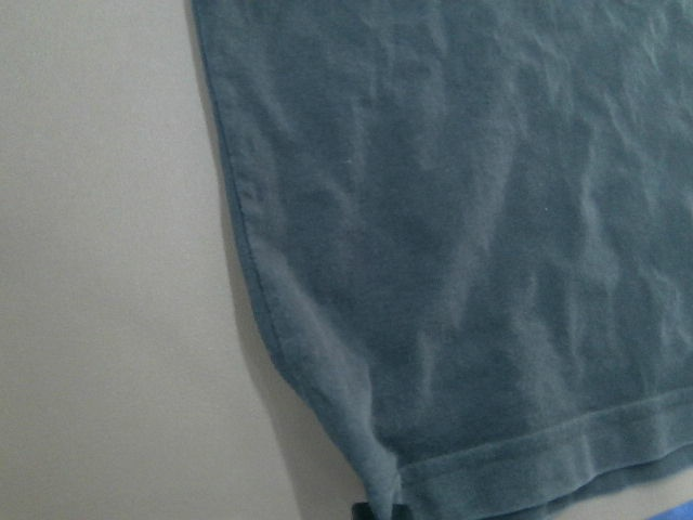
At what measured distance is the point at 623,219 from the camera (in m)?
0.20

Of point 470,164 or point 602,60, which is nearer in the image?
point 470,164

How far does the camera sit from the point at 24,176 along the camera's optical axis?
0.497 ft

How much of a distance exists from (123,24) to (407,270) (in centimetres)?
12.6

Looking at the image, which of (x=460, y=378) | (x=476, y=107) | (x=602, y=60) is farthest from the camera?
(x=602, y=60)

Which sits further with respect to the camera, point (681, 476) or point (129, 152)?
point (681, 476)

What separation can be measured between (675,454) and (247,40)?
223 millimetres

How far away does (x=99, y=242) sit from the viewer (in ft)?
0.50

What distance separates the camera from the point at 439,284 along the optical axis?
0.18 m

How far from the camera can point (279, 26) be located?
18.1 centimetres

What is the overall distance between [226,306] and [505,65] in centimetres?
14.5

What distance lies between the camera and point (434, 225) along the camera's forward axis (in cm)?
18.2

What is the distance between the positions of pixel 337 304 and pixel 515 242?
0.242 feet

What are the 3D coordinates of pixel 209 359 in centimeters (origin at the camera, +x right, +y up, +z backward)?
(-4.3, -3.0, -15.6)

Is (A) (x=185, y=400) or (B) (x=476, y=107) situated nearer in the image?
(A) (x=185, y=400)

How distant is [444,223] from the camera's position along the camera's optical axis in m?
0.18

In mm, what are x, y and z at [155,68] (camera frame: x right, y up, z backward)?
(-64, 65, -168)

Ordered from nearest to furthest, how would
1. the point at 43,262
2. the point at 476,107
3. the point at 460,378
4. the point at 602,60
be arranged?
the point at 43,262 < the point at 460,378 < the point at 476,107 < the point at 602,60

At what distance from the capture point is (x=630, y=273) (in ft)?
0.66

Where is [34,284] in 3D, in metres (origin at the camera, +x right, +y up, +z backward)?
(-0.092, -0.006, -0.147)

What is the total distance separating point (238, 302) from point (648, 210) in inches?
6.72

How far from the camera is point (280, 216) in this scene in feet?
0.55

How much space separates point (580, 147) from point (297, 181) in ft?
0.39
